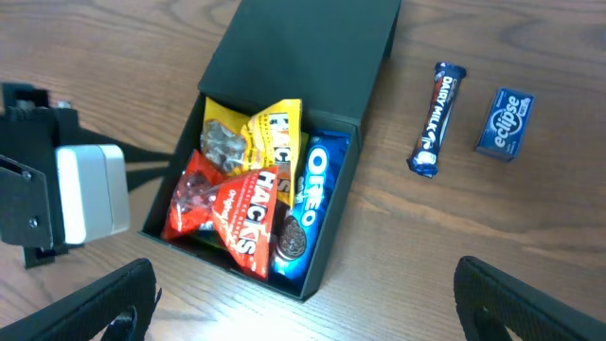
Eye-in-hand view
Compute the depth of the spot at x=96, y=321 in camera coordinates. No need to be exact. Use a full sentence.
Relative to the camera, the spot at x=96, y=321 sits at a depth of 3 inches.
How far does the camera sit from the spot at x=576, y=106? No need to be exact. Use a full sentence.
Looking through the camera, the spot at x=576, y=106 is about 14 inches away.
How far off is the spot at x=186, y=309 from the spot at x=58, y=285? No need to be exact. Use a full sentence.
The spot at x=58, y=285 and the spot at x=186, y=309 sit about 8 inches from each other.
